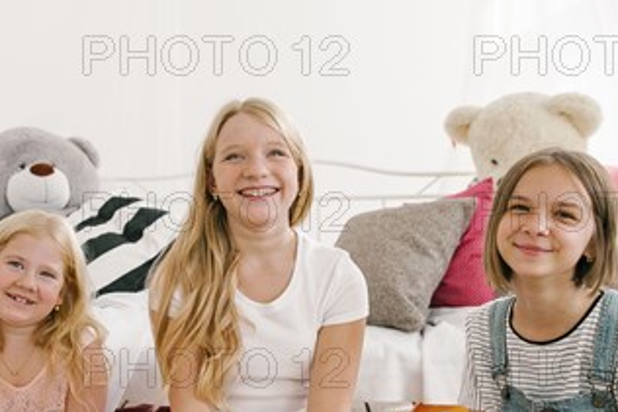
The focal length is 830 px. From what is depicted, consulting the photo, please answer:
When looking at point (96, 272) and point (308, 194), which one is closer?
point (308, 194)

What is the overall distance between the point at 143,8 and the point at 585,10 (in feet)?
3.94

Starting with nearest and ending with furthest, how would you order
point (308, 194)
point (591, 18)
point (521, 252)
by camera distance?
point (521, 252), point (308, 194), point (591, 18)

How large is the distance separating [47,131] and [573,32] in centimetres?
145

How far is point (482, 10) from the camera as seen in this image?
232 cm

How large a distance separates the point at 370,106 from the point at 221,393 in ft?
4.78

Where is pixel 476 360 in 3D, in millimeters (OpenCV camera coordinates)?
(228, 211, 1128)

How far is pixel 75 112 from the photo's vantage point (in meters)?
2.39

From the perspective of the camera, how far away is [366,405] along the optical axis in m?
2.20

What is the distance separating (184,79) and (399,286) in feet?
3.35

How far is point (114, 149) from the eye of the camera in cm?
238

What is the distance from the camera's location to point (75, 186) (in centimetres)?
206

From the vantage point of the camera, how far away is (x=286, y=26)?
7.85 feet

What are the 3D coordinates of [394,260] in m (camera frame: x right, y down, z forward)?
(0.17, 0.11, 1.71)

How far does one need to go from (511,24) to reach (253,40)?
711 millimetres

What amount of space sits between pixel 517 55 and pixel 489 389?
1429mm

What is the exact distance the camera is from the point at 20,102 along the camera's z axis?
97.1 inches

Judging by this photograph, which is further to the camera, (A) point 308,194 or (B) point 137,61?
(B) point 137,61

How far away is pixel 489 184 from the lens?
6.41 ft

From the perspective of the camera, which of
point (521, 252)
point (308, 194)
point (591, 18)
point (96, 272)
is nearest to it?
point (521, 252)

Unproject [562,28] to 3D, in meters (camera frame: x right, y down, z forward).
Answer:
(0.69, -0.48, 2.32)

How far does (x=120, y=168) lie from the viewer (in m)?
2.39

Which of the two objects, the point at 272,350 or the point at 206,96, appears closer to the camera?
the point at 272,350
